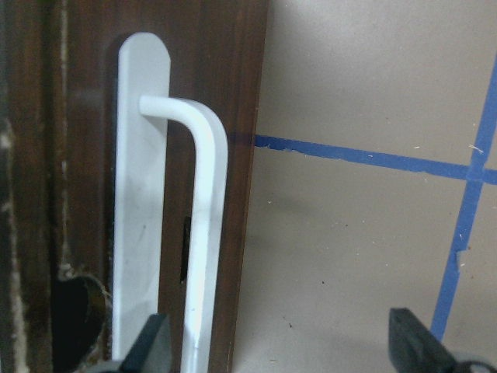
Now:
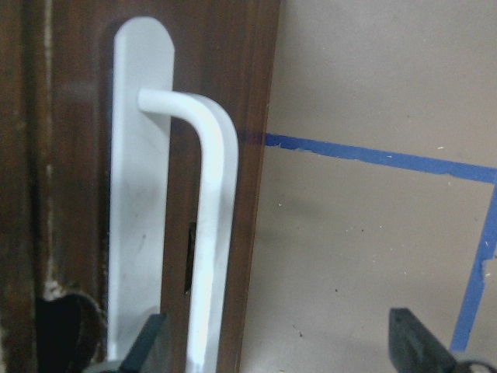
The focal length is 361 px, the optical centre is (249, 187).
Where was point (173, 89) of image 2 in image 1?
[169, 96]
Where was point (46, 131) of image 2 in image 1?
[62, 133]
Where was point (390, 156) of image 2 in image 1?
[371, 155]
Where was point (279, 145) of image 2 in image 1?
[268, 146]
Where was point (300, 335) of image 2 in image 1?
[290, 326]
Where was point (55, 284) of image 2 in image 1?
[68, 267]
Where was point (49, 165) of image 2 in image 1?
[64, 162]
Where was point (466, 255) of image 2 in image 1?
[442, 247]
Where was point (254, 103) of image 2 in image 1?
[244, 107]
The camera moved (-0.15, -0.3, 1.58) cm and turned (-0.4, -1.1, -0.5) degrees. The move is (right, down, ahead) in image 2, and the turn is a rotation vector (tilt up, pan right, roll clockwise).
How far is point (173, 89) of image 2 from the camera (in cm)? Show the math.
Same point in image 1: (169, 96)
Lens distortion: small
With the camera's turn undone = (169, 96) rotated by (0.4, 1.1, 0.5) degrees = (177, 93)
Disparity in x = 177 - 173 = 4 px, too small to triangulate
Estimated depth ≈ 14.3 cm
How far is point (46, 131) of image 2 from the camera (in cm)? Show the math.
Same point in image 1: (62, 133)
Lens distortion: small
With the camera's turn undone = (62, 133) rotated by (0.4, 1.1, 0.5) degrees = (71, 129)
Disparity in x = 71 - 46 = 25 px
Pixels from centre = 71 - 249 = -178 px
Depth = (focal length × move right - pixels from centre × move ahead) / disparity = (361 × (-0.15) - (-178) × 1.58) / 25 = (-54.15 - (-281.24)) / 25 = 227.09 / 25 = 9.1 cm
